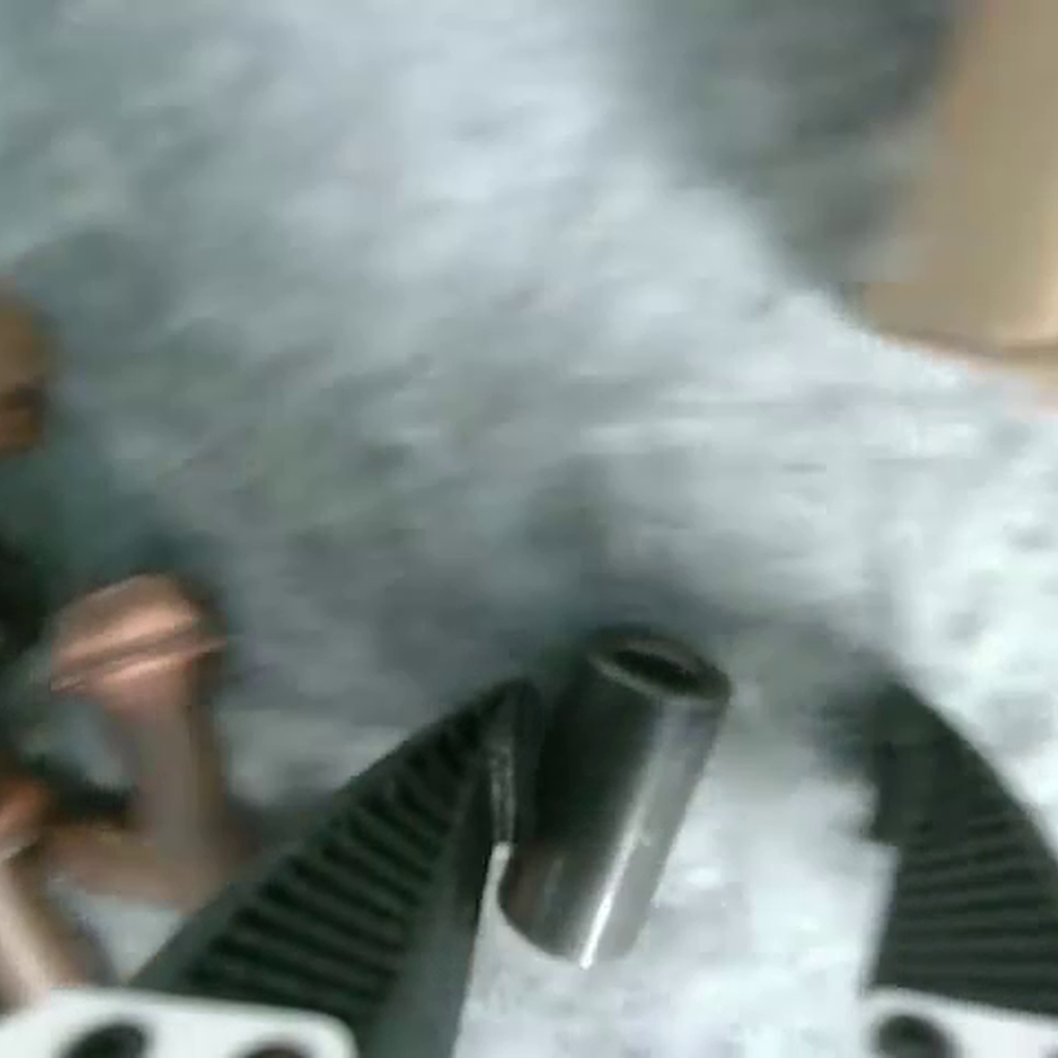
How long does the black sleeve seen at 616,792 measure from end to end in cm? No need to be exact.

Approx. 4 centimetres.

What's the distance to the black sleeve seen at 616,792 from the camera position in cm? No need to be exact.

Approx. 11 centimetres.

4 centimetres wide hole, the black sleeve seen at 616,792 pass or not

Yep.

